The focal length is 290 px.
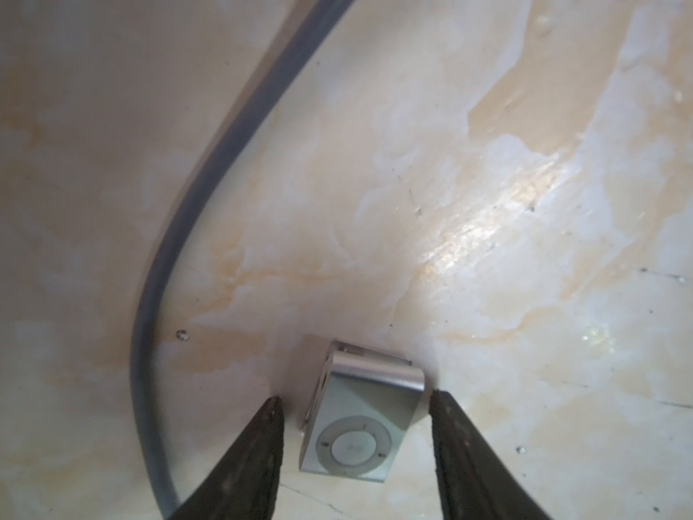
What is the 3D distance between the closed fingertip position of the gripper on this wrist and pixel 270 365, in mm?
32

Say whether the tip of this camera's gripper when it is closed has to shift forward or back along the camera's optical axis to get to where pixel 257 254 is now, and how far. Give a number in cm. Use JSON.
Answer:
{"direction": "back", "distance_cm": 1.7}

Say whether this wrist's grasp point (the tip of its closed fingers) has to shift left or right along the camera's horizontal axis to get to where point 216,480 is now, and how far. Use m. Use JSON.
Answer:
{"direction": "left", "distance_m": 0.030}

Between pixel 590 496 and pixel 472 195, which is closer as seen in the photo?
pixel 472 195

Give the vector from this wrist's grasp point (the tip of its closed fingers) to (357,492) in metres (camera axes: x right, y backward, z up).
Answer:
(0.002, -0.017, -0.036)

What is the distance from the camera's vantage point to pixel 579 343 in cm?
9.5

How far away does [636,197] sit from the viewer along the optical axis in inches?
3.09

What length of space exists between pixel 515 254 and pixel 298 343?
0.069m

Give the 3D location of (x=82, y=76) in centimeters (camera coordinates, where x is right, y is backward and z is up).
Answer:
(-5.8, -6.4, 3.8)

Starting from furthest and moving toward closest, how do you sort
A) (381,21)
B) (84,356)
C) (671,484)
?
(671,484) > (84,356) > (381,21)

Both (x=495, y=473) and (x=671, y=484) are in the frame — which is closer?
(x=495, y=473)

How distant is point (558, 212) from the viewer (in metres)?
0.079

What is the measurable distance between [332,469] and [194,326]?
0.191ft

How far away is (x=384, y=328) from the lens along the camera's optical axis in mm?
90

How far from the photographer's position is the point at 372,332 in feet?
0.295

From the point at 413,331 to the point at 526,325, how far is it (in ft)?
0.118

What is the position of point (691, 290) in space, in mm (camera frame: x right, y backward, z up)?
(110, -90, -9)

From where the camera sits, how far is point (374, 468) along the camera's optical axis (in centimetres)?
9.3

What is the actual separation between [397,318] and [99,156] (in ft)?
0.282

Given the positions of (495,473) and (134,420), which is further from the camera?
(134,420)

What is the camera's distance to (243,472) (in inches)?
2.61

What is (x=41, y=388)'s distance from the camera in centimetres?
9.1

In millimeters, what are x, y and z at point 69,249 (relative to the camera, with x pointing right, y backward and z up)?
(-72, -77, 3)

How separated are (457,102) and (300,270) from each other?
57 mm

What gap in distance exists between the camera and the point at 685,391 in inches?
4.10

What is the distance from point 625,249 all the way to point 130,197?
13.7 centimetres

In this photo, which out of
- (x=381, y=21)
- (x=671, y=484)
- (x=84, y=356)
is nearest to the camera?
(x=381, y=21)
